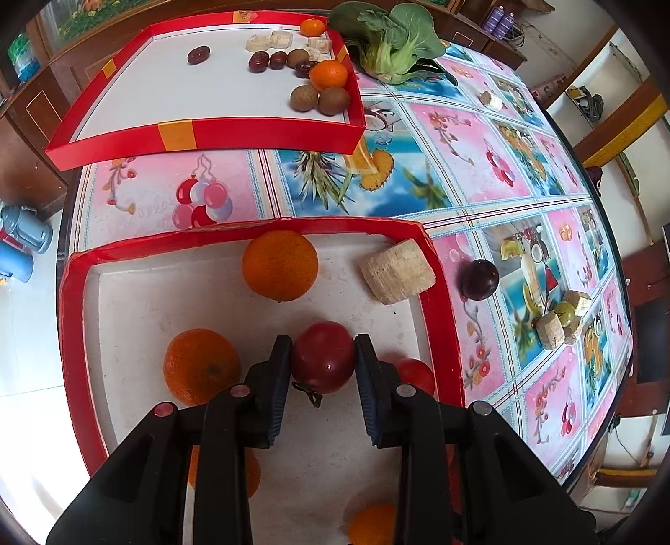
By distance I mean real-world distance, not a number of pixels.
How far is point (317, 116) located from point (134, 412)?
0.241 m

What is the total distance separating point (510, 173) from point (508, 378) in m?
0.216

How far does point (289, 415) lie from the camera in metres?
0.119

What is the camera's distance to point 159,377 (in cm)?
10.9

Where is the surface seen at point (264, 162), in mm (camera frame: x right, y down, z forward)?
(-40, -79, 165)

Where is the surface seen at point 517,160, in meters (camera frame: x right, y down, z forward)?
(0.247, -0.144, 0.232)

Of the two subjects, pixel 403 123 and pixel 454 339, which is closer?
pixel 454 339

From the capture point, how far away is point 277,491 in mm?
104

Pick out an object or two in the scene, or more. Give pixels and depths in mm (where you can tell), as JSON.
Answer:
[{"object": "pale cut chunk", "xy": [398, 273], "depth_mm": 120}, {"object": "green leafy vegetable", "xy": [390, 42]}, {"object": "dark plum", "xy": [480, 279], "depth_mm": 148}, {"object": "dark red tomato", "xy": [323, 356], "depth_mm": 103}]

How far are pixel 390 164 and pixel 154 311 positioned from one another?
0.190 meters

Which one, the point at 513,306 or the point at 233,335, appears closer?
the point at 233,335

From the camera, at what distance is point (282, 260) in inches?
4.36

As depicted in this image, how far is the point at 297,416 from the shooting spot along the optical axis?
120 millimetres

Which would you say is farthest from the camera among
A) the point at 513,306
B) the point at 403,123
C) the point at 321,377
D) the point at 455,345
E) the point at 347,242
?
the point at 403,123

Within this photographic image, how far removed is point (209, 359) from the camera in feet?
0.303

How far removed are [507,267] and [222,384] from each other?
0.224 metres

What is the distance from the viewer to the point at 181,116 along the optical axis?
0.157 m

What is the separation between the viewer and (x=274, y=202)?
15.8cm
